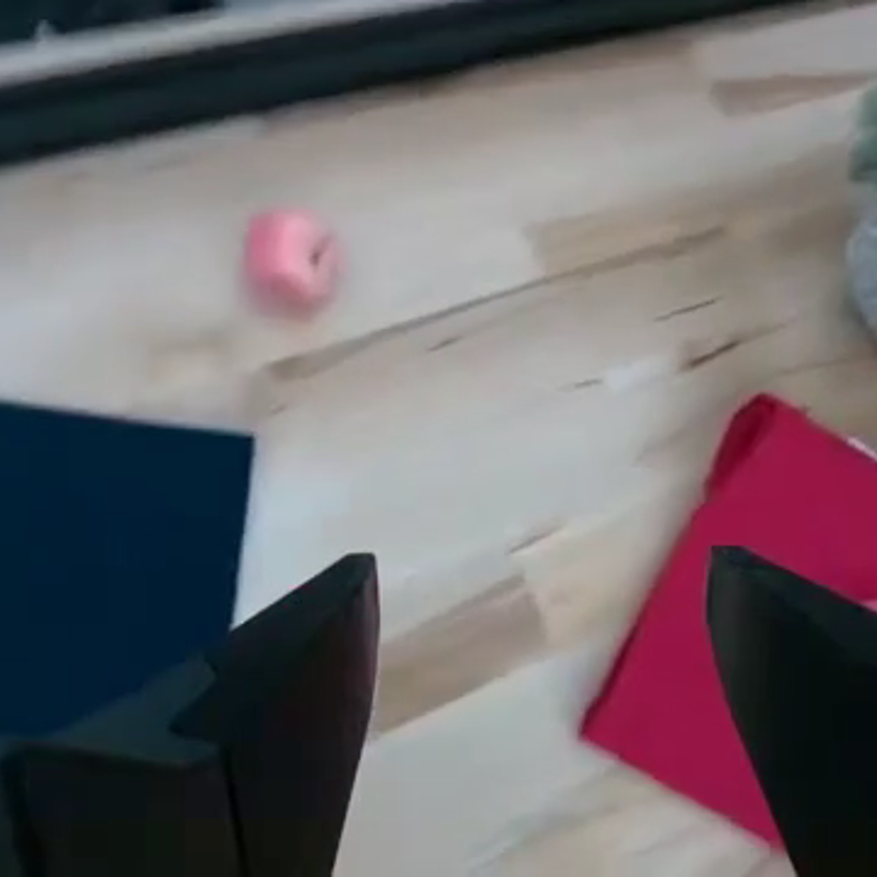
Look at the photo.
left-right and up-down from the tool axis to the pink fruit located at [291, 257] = 69 mm to the left, 25 mm up
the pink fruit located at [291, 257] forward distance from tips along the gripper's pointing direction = 171 mm
